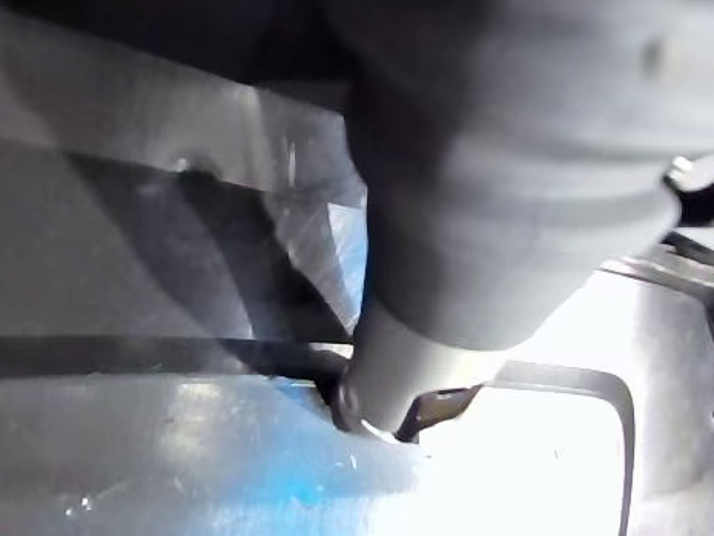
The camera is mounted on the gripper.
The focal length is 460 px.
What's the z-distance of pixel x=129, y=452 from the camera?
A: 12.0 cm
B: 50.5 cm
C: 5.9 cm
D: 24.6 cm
A
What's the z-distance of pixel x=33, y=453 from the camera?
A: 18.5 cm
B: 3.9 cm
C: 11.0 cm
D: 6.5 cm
C
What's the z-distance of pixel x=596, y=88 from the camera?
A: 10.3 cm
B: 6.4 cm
A
